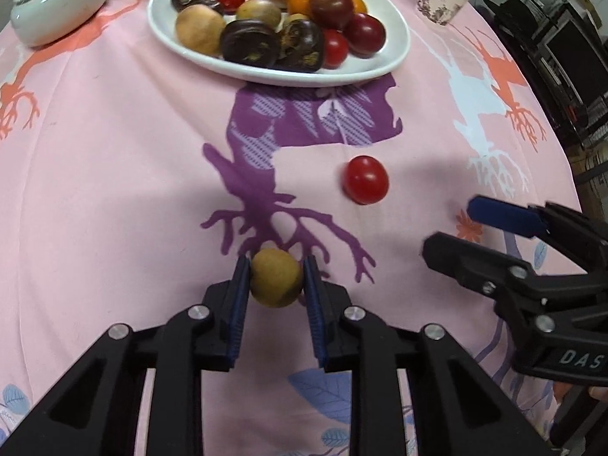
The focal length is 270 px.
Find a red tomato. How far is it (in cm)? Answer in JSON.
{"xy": [366, 180], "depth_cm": 15.2}
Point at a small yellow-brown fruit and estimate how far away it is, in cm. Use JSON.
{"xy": [276, 277], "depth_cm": 11.2}
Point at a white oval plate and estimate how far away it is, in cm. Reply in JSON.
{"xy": [397, 50], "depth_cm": 19.9}
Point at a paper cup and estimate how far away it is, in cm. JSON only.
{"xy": [445, 0], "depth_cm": 22.4}
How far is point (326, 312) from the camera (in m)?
0.081
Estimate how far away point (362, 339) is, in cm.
6.6
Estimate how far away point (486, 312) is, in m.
0.153
